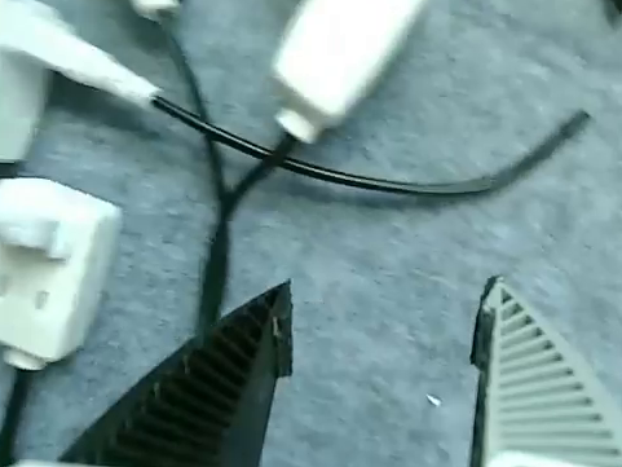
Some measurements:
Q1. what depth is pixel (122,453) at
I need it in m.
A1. About 0.083 metres

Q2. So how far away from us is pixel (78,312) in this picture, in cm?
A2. About 17.4 centimetres

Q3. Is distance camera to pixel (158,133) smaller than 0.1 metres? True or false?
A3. False

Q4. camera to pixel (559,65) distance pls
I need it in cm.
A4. About 15.8 centimetres

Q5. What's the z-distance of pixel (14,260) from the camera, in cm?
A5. About 16.6 centimetres

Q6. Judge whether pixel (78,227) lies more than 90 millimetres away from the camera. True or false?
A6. True

